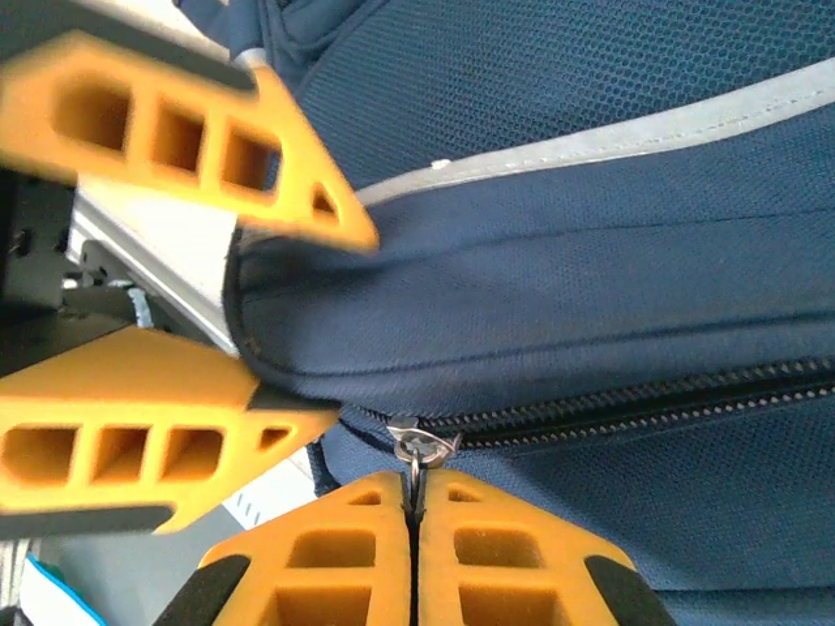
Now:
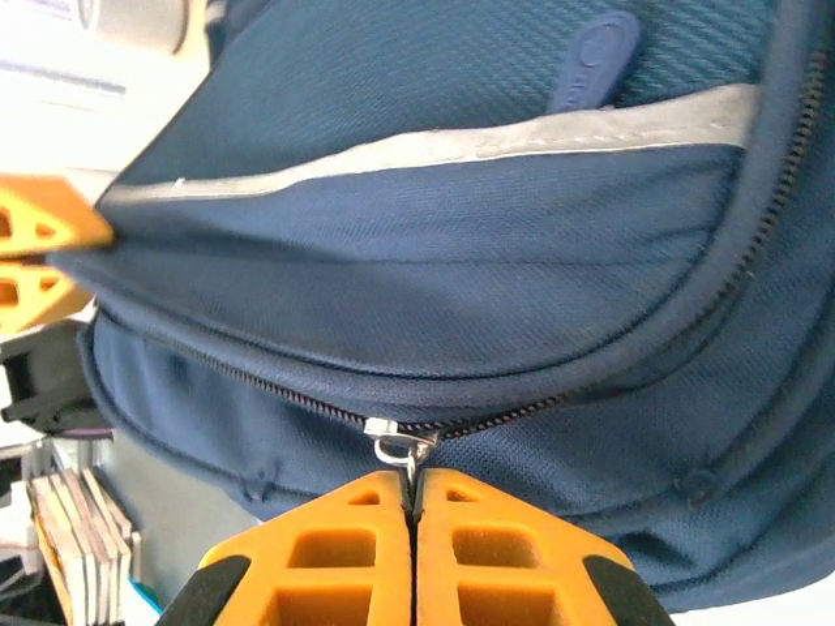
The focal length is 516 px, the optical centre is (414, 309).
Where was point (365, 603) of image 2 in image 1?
on the gripper
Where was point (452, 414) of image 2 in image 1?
[754, 374]
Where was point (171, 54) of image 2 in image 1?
out of view
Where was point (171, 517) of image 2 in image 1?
hidden
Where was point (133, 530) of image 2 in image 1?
hidden
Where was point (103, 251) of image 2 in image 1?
hidden
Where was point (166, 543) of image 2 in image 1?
hidden
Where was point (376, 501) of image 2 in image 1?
on the gripper
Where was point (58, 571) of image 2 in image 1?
out of view
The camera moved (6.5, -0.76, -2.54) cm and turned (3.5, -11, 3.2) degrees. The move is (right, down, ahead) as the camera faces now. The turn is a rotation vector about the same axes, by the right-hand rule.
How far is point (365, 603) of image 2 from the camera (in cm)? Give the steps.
Match in image 1: it moves with the camera, so can't triangulate
Estimated depth ≈ 5.8 cm
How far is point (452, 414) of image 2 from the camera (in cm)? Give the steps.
Match in image 1: (754, 374)
Lens distortion: small
Corrected for the turn = (754, 374) rotated by (-3.5, 11, -3.2) degrees = (928, 395)
Disparity in x = 928 - 452 = 476 px
Pixels from centre = 928 - 414 = 514 px
Depth = (focal length * move right - pixels from centre * move ahead) / disparity = (516 * 6.5 - 514 * (-2.54)) / 476 = (3354 - (-1305.56)) / 476 = 4659.56 / 476 = 9.8 cm
